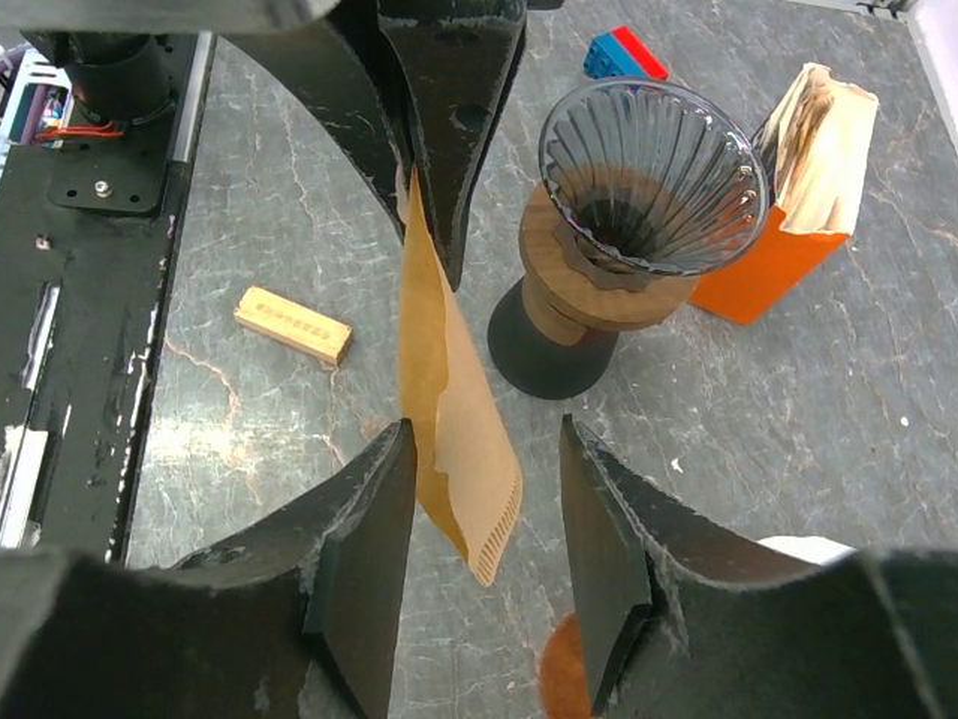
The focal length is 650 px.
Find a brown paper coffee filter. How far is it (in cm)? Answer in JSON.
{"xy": [467, 465], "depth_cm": 15.7}
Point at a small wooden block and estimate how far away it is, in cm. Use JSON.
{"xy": [279, 318], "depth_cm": 43.0}
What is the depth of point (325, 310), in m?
0.45
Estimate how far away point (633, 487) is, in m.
0.10
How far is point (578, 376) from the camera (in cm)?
43.1
